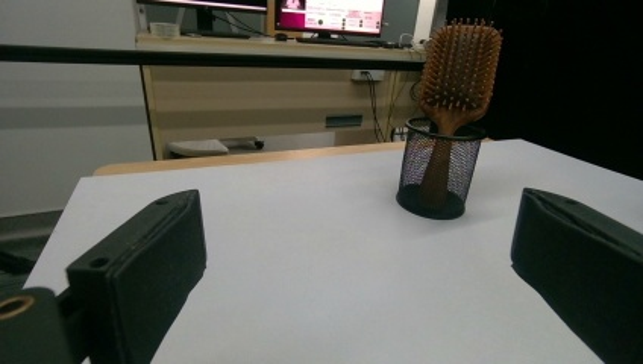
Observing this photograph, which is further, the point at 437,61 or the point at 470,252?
the point at 437,61

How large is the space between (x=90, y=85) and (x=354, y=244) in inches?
50.68

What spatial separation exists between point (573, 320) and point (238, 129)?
1532 mm

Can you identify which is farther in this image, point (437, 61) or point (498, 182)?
point (498, 182)

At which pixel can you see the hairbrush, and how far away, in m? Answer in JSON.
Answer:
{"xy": [458, 72], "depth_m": 0.375}

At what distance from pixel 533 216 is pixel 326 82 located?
1574 mm

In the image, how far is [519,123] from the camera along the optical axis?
1.177 meters

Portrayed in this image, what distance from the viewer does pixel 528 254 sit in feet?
0.283

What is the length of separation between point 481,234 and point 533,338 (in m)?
0.136

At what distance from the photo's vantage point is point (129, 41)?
1.165 m

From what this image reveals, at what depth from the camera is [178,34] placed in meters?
1.260

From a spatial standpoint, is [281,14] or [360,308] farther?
[281,14]

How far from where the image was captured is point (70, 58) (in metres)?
0.893

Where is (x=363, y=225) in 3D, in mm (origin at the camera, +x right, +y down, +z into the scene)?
(46, 47, 351)

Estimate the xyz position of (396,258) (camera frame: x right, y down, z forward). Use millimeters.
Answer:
(70, 71, 301)

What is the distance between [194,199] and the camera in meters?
0.087

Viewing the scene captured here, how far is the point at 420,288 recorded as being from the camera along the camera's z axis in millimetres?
265

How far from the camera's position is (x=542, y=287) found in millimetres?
82
